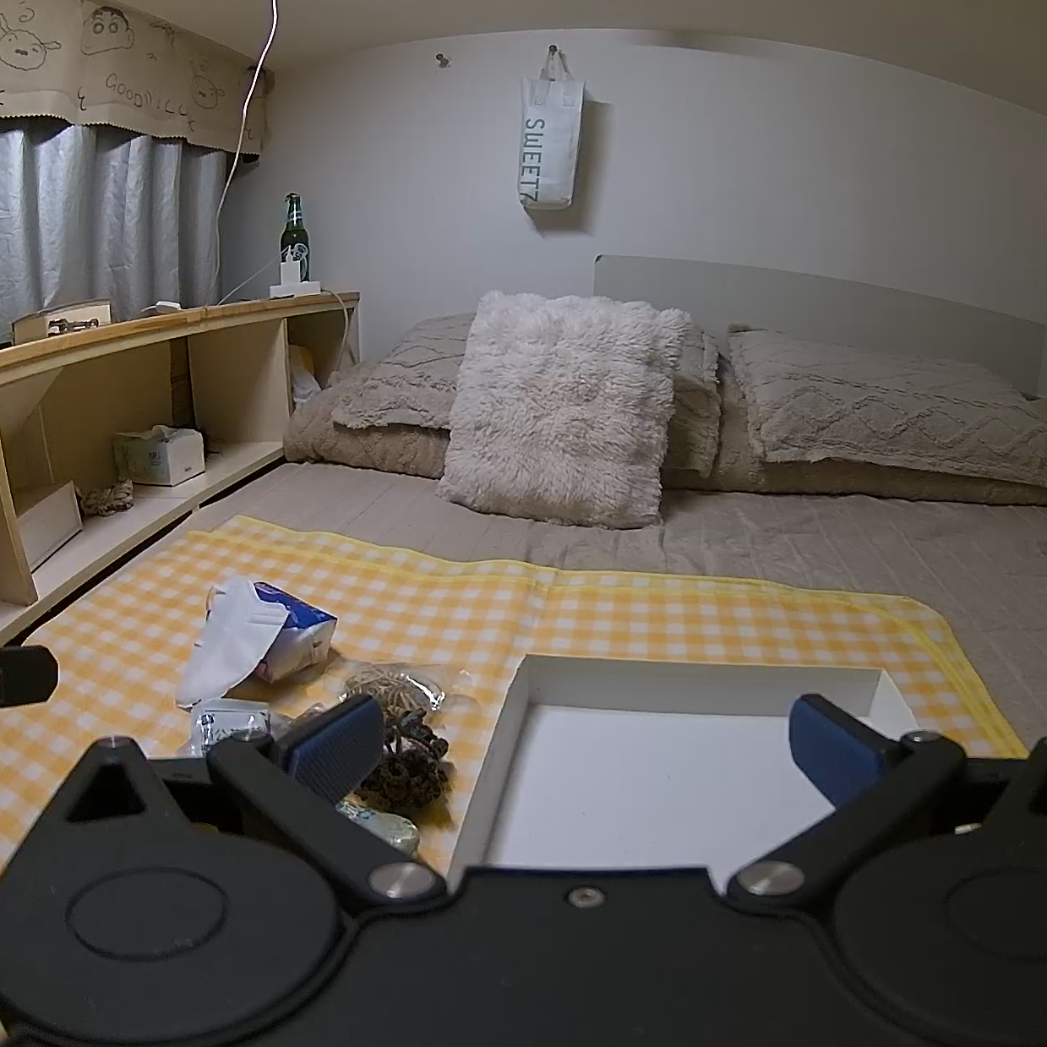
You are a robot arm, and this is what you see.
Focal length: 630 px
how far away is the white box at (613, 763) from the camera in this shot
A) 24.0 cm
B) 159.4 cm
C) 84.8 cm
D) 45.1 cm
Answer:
D
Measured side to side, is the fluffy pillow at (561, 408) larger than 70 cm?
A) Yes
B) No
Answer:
B
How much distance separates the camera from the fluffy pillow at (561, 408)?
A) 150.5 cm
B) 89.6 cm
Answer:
B
